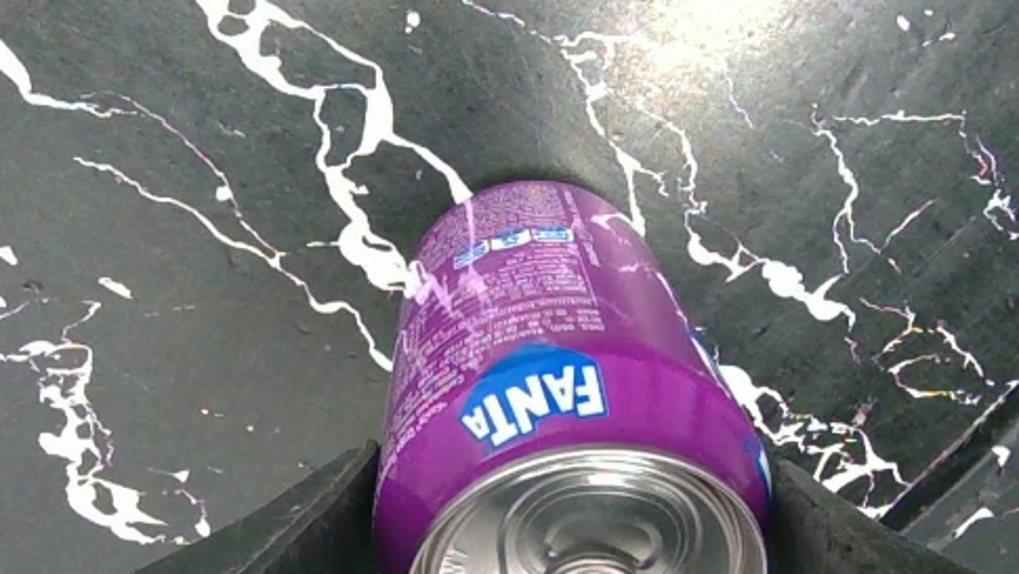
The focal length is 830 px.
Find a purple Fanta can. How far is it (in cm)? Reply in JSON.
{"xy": [572, 493], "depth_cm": 11.5}
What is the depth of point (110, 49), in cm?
17.8
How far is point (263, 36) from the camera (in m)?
0.182
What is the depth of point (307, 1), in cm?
18.0
